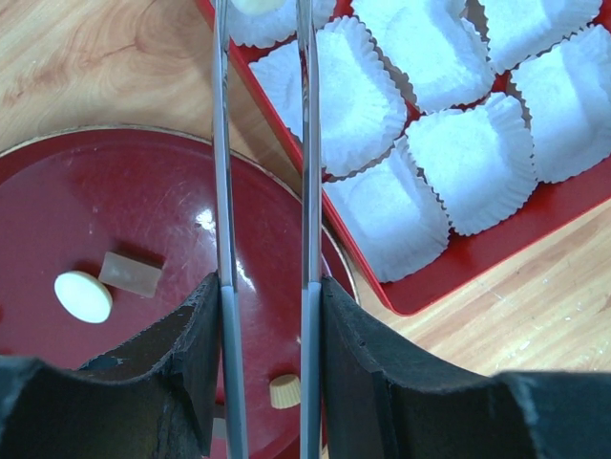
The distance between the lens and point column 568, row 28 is 0.257 m.
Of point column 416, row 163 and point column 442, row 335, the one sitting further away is point column 442, row 335.
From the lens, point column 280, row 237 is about 0.281 m away.
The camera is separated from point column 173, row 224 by 0.269 m.
